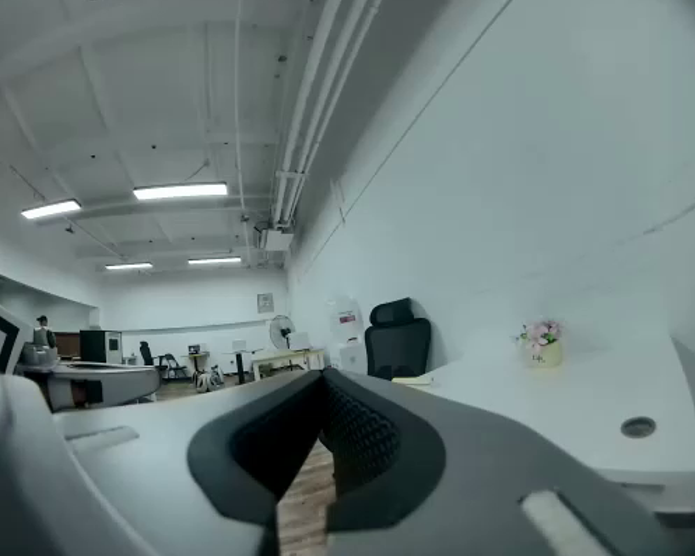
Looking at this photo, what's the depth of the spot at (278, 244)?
around 13.1 feet
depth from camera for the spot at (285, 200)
around 9.3 feet
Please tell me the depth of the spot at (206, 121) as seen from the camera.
around 6.3 feet
